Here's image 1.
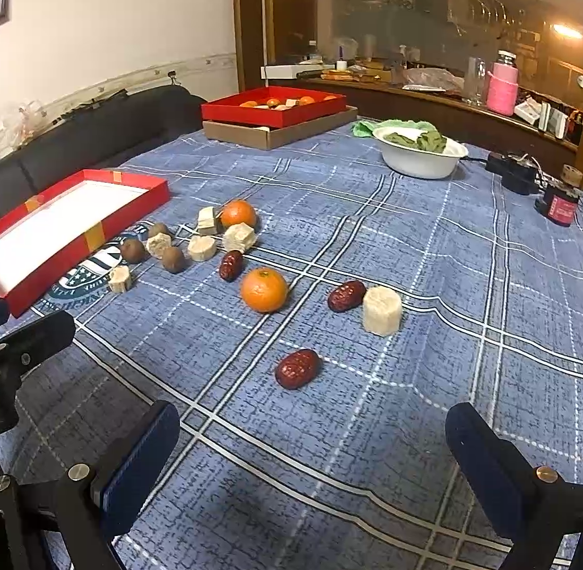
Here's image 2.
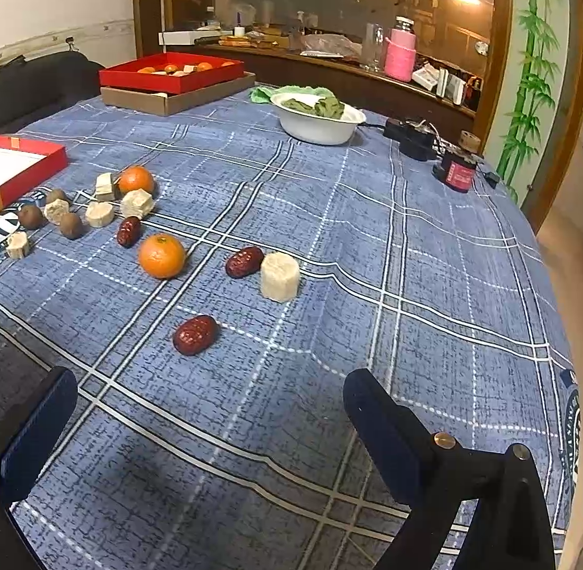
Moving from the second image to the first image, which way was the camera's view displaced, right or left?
left
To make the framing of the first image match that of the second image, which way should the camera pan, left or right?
right
